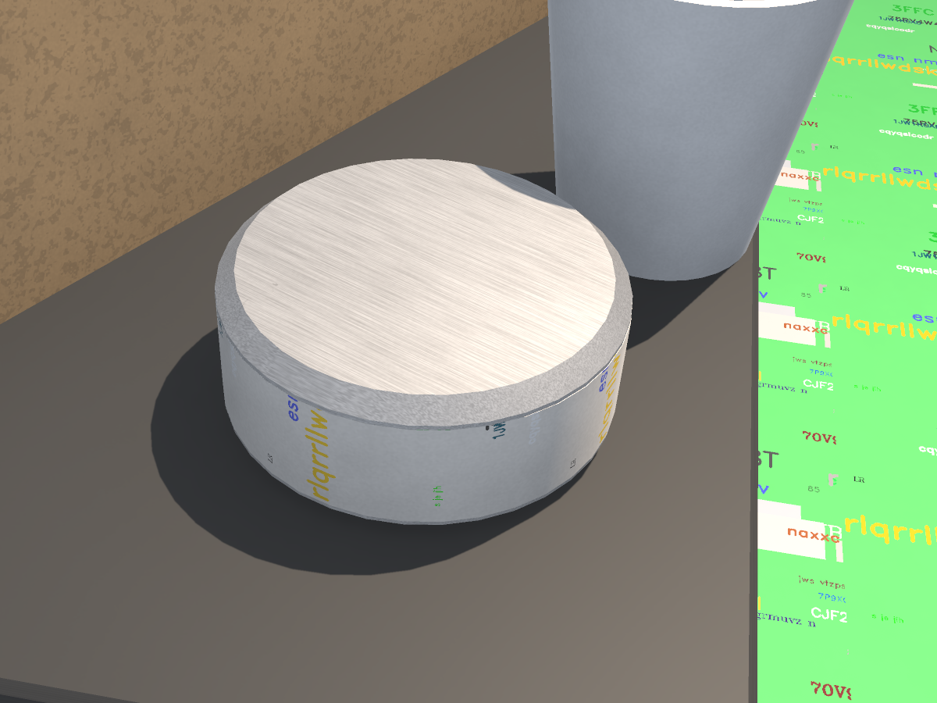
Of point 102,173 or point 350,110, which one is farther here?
point 350,110

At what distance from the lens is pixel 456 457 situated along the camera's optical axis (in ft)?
0.81

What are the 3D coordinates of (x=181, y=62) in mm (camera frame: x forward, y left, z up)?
(309, 66, 67)

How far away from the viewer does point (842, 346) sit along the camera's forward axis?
1460 mm

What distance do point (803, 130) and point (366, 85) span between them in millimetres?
1519

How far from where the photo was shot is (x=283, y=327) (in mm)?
253

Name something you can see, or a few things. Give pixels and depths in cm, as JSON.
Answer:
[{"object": "can", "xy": [422, 340], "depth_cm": 25.3}]

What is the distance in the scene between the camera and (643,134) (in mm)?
296

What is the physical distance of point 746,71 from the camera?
0.920 feet

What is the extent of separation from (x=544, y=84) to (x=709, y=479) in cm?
16.0

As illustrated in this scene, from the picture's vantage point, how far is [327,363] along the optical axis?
0.25m

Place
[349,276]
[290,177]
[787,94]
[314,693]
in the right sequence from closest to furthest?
[314,693] → [349,276] → [787,94] → [290,177]

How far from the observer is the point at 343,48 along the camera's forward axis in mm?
353

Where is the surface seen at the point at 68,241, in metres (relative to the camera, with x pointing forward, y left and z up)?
(0.307, 0.092, 0.025)

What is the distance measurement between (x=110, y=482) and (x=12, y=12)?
96 mm

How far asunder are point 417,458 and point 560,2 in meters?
0.11

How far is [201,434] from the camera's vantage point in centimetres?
28.0

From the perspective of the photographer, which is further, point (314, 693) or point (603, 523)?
point (603, 523)
